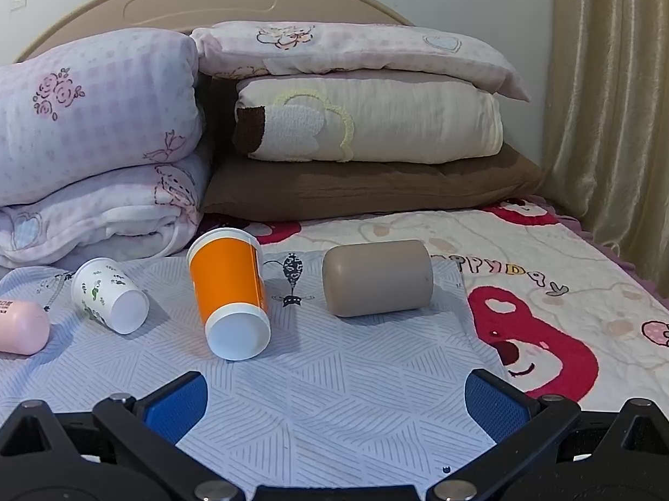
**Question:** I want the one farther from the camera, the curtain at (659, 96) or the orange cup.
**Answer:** My answer is the curtain.

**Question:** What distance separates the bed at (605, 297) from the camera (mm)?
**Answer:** Looks like 507 mm.

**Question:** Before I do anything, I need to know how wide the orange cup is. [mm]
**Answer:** 69 mm, roughly.

